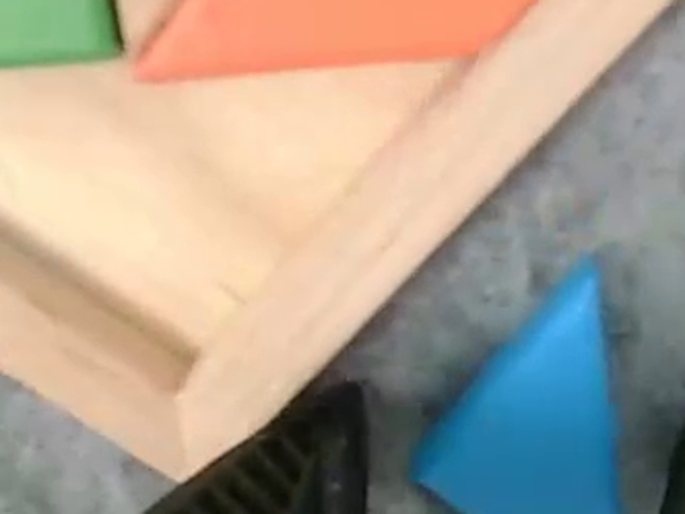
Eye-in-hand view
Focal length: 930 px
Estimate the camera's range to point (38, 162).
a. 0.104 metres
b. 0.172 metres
a

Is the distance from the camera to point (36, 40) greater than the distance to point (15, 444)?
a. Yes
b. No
b

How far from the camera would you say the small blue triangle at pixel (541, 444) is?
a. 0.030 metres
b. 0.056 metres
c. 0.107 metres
c

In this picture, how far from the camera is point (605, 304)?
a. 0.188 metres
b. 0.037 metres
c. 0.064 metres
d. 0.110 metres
d

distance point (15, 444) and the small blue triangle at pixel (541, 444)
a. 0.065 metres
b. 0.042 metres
a

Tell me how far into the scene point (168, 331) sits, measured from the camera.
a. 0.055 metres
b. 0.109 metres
b

